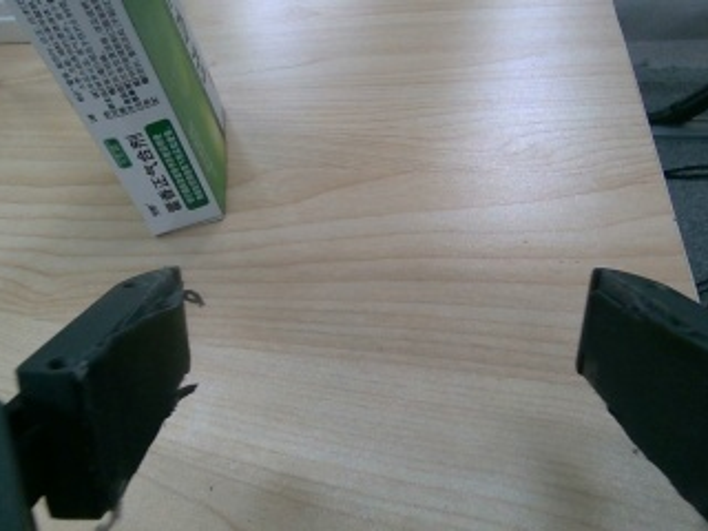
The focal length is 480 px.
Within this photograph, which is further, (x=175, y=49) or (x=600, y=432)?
(x=175, y=49)

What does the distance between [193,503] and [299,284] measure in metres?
0.069

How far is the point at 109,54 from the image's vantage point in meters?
0.133

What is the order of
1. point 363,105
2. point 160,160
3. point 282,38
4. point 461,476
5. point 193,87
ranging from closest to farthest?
point 461,476 < point 160,160 < point 193,87 < point 363,105 < point 282,38

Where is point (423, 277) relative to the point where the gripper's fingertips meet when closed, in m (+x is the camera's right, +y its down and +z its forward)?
(0.015, -0.003, 0.038)

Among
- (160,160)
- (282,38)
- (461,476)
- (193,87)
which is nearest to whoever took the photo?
(461,476)

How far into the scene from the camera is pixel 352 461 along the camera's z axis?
0.379 feet

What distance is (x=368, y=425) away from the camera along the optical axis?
0.397ft

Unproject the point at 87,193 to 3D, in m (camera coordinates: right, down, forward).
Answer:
(-0.116, -0.031, 0.206)

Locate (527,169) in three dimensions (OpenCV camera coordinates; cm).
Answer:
(6.4, -3.6, 17.8)

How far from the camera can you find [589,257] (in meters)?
0.147

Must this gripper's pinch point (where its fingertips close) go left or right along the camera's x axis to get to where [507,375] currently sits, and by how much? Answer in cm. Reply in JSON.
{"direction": "right", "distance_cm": 3.3}

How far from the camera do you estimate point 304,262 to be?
161mm

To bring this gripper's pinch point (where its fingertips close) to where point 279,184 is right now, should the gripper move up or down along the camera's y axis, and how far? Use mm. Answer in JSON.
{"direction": "up", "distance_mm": 39}

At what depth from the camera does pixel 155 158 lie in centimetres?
15.8

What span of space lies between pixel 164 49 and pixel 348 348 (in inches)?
4.47

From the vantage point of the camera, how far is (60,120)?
255 millimetres

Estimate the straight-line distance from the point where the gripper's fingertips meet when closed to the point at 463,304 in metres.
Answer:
0.039

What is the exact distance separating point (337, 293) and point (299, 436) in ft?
0.152

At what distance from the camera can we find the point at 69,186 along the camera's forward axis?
0.211m

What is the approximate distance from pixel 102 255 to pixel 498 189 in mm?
148

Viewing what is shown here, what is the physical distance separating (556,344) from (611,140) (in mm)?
97

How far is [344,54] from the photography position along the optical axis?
0.857 feet

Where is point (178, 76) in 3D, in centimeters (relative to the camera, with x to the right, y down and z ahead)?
(-6.1, -6.5, 16.4)

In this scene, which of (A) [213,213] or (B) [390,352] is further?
(A) [213,213]

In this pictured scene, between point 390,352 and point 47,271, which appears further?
point 47,271

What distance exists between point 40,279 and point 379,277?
0.409 ft
